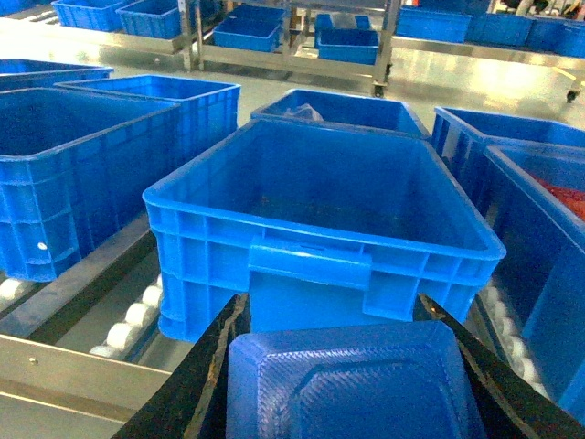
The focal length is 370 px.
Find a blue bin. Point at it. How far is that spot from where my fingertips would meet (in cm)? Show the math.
Where the fingertips would meet: pixel (332, 311), depth ≈ 10.0 cm
Blue bin: pixel (236, 219), depth ≈ 30.5 cm
Ahead = object depth - fingertip depth = 30.5 - 10.0 = 20.5 cm
Right of the fingertips ≈ -6.2 cm
Down from the fingertips ≈ -2.9 cm
Total distance = √(ahead² + right² + down²) = √(20.5² + (-6.2)² + (-2.9)²) = 21.6 cm
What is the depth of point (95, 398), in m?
0.365
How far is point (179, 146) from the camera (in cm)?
78.5
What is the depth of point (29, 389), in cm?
37.3
